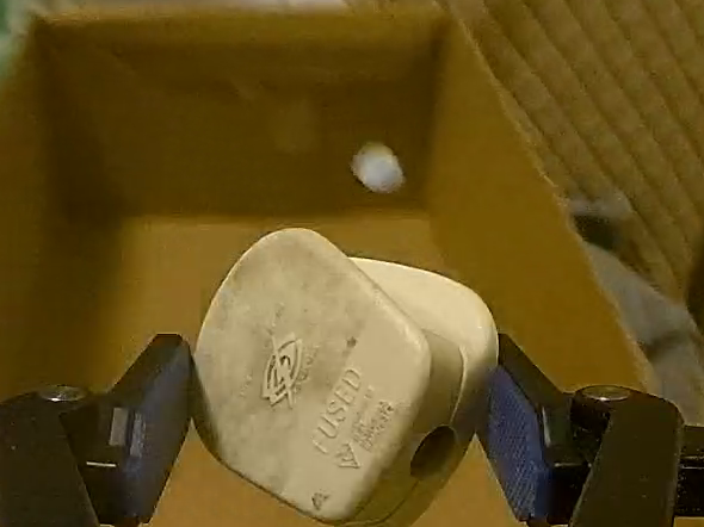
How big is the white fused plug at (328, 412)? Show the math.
True size ≈ 3.8 cm
Edges: (295, 509), (380, 260)
Size in pixels = sqrt((380 - 295)^2 + (509 - 260)^2) = 263 px
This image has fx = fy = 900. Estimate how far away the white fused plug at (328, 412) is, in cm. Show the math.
Depth = focal length * true size / size in pixels = 900 * 3.8 / 263 = 13.0 cm
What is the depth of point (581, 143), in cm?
82.1
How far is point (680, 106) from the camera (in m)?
0.815
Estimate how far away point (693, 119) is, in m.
0.821
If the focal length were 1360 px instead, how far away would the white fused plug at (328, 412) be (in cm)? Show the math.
Depth = focal length * true size / size in pixels = 1360 * 3.8 / 263 = 19.7 cm
